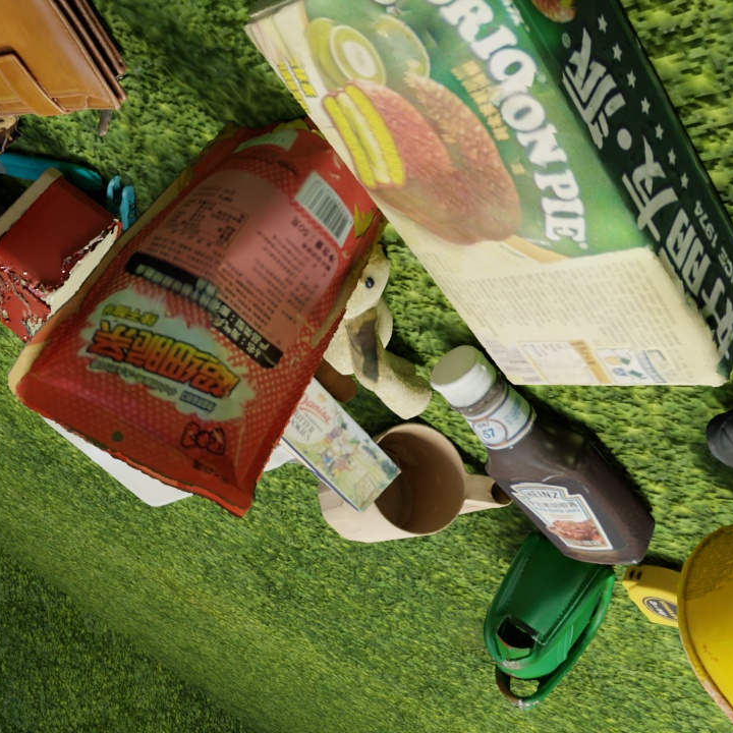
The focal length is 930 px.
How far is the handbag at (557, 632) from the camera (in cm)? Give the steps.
Opposite edges: (590, 563), (518, 708)
Real size ≈ 13.1 cm
Size in pixels = √((590 − 518)² + (708 − 563)²) = 162 px
Depth = focal length × real size / size in pixels = 930 × 13.1 / 162 = 75.2 cm
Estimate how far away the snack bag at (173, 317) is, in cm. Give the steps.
Opposite edges: (342, 161), (92, 444)
Real size ≈ 19.2 cm
Size in pixels = √((342 − 92)² + (444 − 161)²) = 378 px
Depth = focal length × real size / size in pixels = 930 × 19.2 / 378 = 47.2 cm
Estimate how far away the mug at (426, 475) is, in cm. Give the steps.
Opposite edges: (339, 534), (489, 477)
Real size ≈ 12.8 cm
Size in pixels = √((489 − 339)² + (534 − 477)²) = 160 px
Depth = focal length × real size / size in pixels = 930 × 12.8 / 160 = 74.4 cm
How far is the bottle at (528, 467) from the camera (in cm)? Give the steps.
Opposite edges: (444, 356), (638, 562)
Real size ≈ 18.8 cm
Size in pixels = √((638 − 444)² + (562 − 356)²) = 283 px
Depth = focal length × real size / size in pixels = 930 × 18.8 / 283 = 61.8 cm
